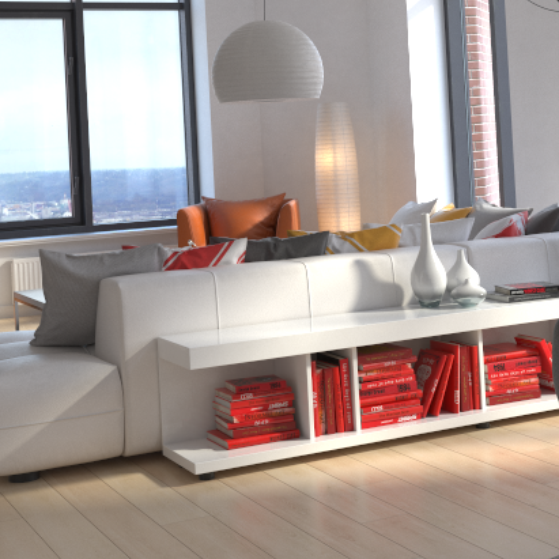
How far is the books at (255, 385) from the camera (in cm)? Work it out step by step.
Endpoints: (223, 389), (286, 382)
Real size ≈ 24.9 cm
Size in the image = √((286 − 223)² + (389 − 382)²) = 63 px
Focal length ≈ 1210 px
Depth = focal length × real size ÷ size in the image = 1210 × 24.9 ÷ 63 = 478.2 cm
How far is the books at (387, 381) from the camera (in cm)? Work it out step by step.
Endpoints: (359, 386), (415, 380)
Real size ≈ 23.2 cm
Size in the image = √((415 − 359)² + (386 − 380)²) = 56 px
Depth = focal length × real size ÷ size in the image = 1210 × 23.2 ÷ 56 = 501.3 cm
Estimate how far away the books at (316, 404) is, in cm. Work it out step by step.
Endpoints: (315, 360), (319, 435)
Real size ≈ 29.8 cm
Size in the image = √((319 − 315)² + (435 − 360)²) = 75 px
Depth = focal length × real size ÷ size in the image = 1210 × 29.8 ÷ 75 = 480.8 cm
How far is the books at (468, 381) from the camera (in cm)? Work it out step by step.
Endpoints: (468, 344), (471, 409)
Real size ≈ 27.7 cm
Size in the image = √((471 − 468)² + (409 − 344)²) = 65 px
Depth = focal length × real size ÷ size in the image = 1210 × 27.7 ÷ 65 = 515.6 cm
